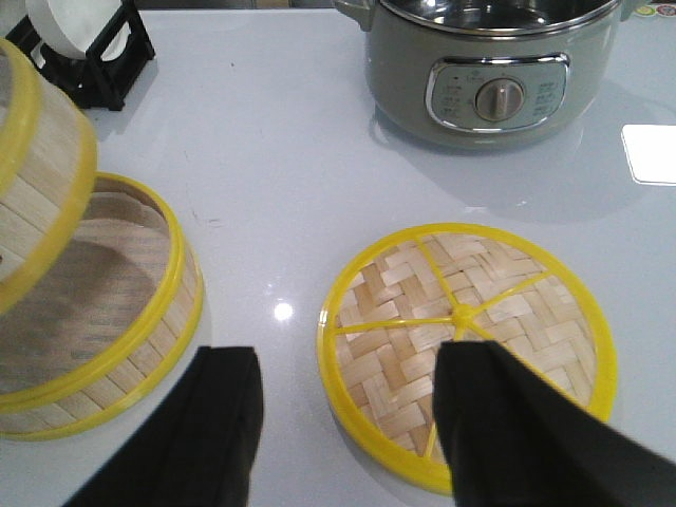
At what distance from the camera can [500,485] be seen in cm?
7.4

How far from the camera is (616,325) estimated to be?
0.413 meters

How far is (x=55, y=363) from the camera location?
39.2cm

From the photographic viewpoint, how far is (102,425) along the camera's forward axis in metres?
0.393

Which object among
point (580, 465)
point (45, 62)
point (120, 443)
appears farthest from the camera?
point (45, 62)

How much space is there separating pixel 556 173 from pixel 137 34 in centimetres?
52.4

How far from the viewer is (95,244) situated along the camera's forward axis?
464 mm

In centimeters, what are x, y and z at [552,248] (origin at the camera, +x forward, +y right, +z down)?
(46.2, 19.3, 0.7)

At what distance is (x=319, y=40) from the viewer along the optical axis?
27.28 inches

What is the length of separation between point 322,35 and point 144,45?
0.232 metres

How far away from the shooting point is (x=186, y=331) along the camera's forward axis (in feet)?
1.379

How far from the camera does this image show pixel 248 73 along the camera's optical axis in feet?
2.165

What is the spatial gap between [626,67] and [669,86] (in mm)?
52

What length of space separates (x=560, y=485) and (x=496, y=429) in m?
0.014

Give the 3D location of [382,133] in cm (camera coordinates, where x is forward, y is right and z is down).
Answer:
(57.3, 5.3, -11.9)

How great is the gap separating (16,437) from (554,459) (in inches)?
16.39

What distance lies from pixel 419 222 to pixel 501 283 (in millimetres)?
112

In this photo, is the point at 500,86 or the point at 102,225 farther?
the point at 102,225

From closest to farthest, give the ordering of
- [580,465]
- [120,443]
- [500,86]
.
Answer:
[580,465]
[120,443]
[500,86]

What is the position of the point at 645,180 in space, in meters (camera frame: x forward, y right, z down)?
(0.503, 0.298, -0.059)

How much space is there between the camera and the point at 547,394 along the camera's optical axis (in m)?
0.083

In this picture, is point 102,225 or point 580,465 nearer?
point 580,465

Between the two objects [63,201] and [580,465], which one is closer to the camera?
[580,465]
